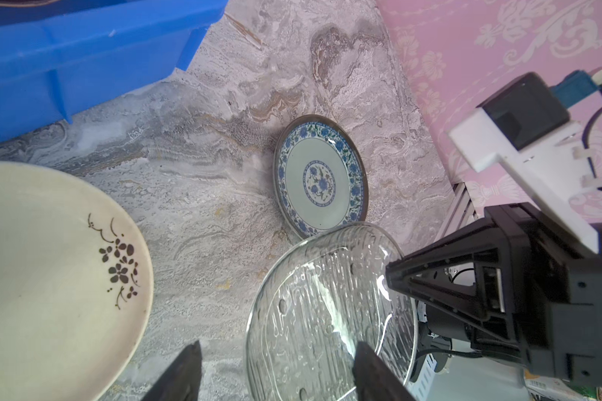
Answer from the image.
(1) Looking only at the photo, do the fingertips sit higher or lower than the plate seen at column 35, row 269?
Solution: lower
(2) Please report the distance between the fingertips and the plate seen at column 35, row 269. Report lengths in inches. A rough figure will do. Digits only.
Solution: 7
